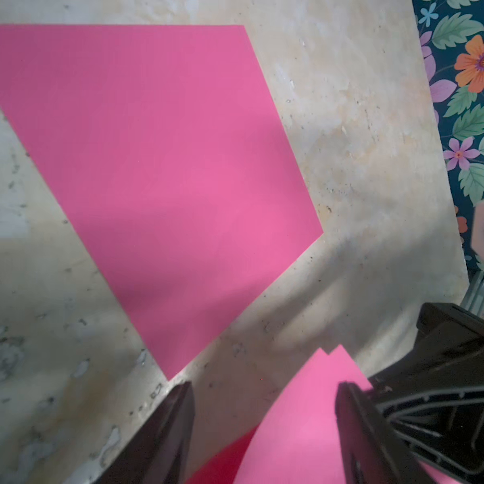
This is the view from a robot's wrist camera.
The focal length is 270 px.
distance gripper fingertips→the pink paper located at 141,113? Use inches. Roughly is fine. 5
